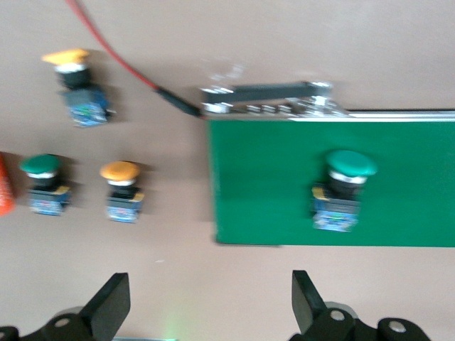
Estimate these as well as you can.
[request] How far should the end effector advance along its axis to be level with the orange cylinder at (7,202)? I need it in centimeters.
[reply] 21 cm.
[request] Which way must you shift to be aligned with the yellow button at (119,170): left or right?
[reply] Left.
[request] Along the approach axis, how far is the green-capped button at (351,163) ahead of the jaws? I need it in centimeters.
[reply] 10 cm.
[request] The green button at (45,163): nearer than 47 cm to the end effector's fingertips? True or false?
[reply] True.
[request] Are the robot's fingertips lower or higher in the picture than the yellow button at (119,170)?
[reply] Lower.
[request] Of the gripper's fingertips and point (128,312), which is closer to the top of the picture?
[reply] The gripper's fingertips.
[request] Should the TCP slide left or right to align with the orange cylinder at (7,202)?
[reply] Left.
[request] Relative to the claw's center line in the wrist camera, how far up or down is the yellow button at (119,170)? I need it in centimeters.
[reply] Up: 5 cm.
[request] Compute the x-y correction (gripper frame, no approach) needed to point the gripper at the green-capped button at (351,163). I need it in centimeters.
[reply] Right: 12 cm, up: 6 cm.
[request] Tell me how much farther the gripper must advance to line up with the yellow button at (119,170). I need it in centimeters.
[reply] 18 cm.
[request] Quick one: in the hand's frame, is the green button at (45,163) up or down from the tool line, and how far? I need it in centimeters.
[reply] Up: 6 cm.
